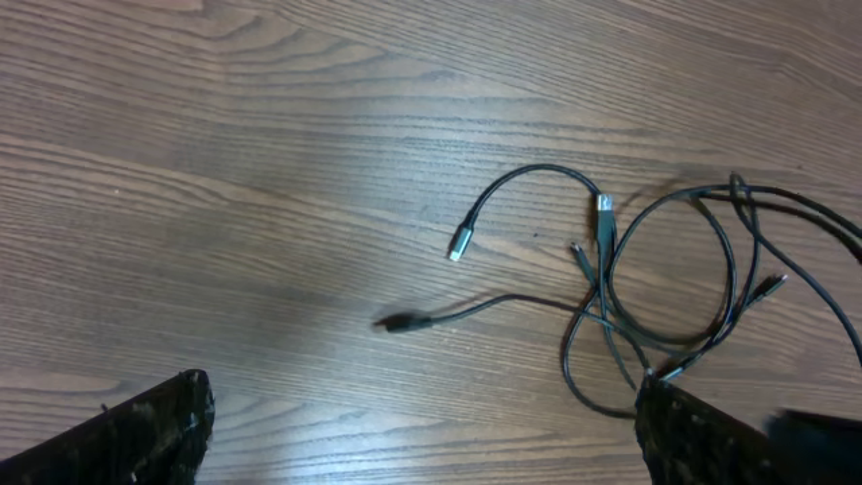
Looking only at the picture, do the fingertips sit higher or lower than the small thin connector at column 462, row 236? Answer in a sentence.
The fingertips are lower in the picture.
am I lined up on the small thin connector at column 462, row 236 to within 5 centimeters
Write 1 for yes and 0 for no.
0
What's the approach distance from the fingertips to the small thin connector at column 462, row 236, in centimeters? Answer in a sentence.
To be level with the small thin connector at column 462, row 236, the gripper must still advance 25.0 centimeters.
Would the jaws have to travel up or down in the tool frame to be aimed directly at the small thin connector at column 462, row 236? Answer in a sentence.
For pointing at the small thin connector at column 462, row 236, the required vertical shift in the end effector's frame is down.
